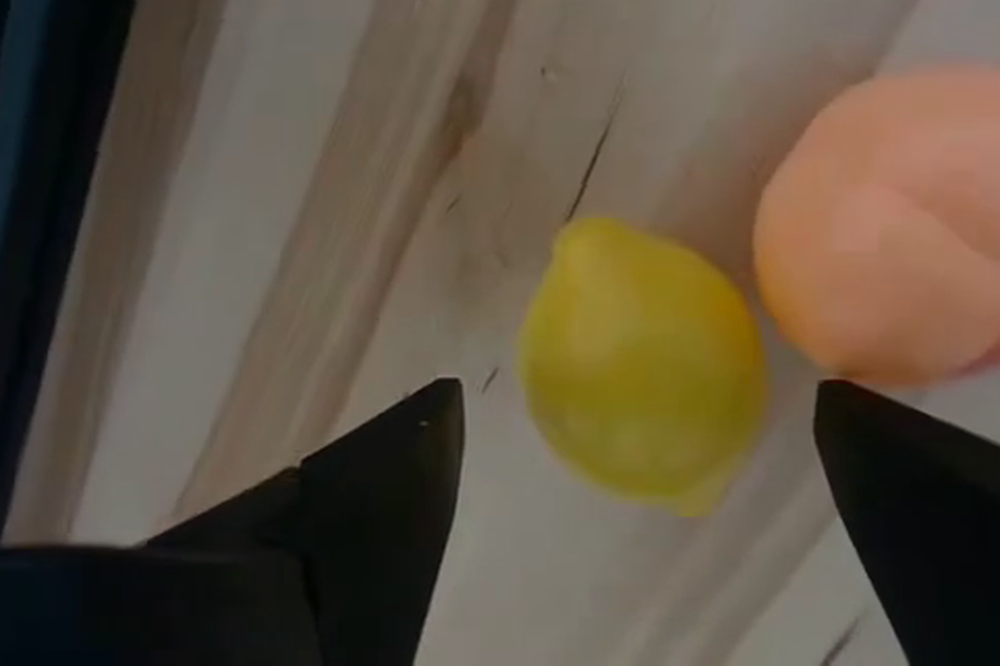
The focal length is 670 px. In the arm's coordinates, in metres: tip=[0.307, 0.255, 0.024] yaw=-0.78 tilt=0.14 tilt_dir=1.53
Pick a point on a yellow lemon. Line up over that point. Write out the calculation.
Yellow lemon: at (642, 351)
Spot straight below the gripper: (645, 415)
Error right in the picture ≈ -0.001 m
Error up in the picture ≈ 0.011 m
Picture right, in the arm's axes = (cos(yaw), sin(yaw)) = (cos(-0.78), sin(-0.78)) = (0.711, -0.703)
Picture up, in the arm's axes = (-sin(yaw), cos(yaw)) = (0.703, 0.711)
Move = error right × picture right + error up × picture up = -0.001 × (0.711, -0.703) + 0.011 × (0.703, 0.711) = (0.007, 0.009) m
Target = tip + move = (0.307, 0.255) + (0.007, 0.009) = (0.314, 0.264) m
Distance to move = √(0.007² + 0.009²) = 0.011 m
Lined up to begin with (within 0.02 m)? 0.011 < 0.02, so yes
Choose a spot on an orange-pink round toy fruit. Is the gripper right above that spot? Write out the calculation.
Orange-pink round toy fruit: at (936, 223)
Spot straight below the gripper: (645, 415)
Error right in the picture ≈ 0.040 m
Error up in the picture ≈ 0.032 m
Picture right, in the arm's axes = (cos(yaw), sin(yaw)) = (cos(-0.78), sin(-0.78)) = (0.711, -0.703)
Picture up, in the arm's axes = (-sin(yaw), cos(yaw)) = (0.703, 0.711)
Move = error right × picture right + error up × picture up = 0.040 × (0.711, -0.703) + 0.032 × (0.703, 0.711) = (0.051, -0.005) m
Target = tip + move = (0.307, 0.255) + (0.051, -0.005) = (0.358, 0.250) m
Distance to move = √(0.051² + (-0.005)²) = 0.051 m
Lined up (within 0.02 m)? 0.051 ≥ 0.02, so no
